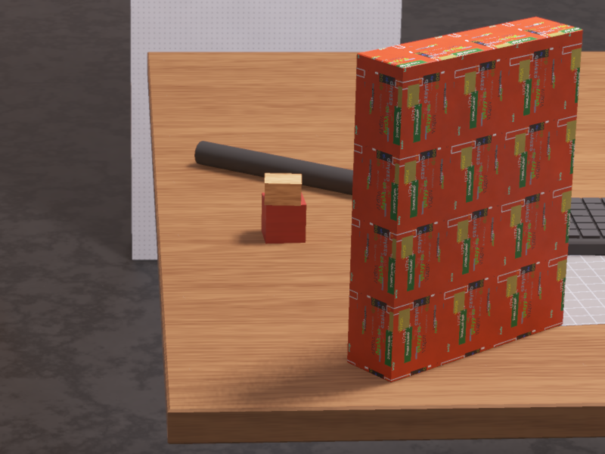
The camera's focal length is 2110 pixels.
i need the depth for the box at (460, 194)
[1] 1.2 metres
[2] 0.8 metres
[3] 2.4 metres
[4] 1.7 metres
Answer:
[4]
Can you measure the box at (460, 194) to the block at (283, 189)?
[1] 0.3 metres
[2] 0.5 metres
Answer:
[1]
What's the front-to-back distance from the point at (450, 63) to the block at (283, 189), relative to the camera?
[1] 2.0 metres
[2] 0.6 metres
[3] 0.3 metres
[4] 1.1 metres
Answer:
[3]
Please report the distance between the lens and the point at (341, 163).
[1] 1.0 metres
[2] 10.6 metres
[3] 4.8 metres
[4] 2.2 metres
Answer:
[4]
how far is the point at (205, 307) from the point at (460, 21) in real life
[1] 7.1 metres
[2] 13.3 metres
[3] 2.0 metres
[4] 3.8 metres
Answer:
[4]
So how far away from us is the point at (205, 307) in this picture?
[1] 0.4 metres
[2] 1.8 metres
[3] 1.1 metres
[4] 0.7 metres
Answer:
[2]
